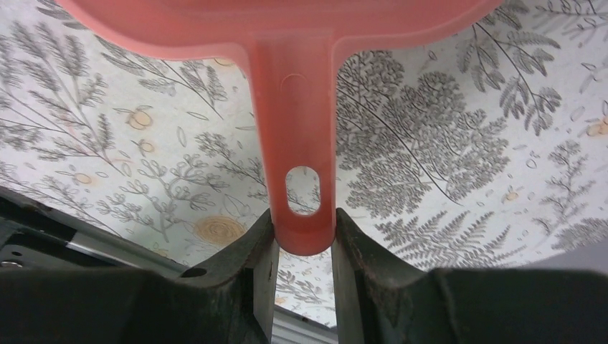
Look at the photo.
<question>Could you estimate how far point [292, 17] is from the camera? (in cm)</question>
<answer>8.8</answer>
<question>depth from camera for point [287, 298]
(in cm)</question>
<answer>33.2</answer>
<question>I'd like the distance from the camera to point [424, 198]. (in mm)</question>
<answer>221</answer>
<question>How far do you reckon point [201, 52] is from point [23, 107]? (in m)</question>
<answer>0.132</answer>
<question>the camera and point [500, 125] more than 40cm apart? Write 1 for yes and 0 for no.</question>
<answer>0</answer>
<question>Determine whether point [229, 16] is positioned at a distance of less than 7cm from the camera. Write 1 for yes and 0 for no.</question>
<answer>0</answer>
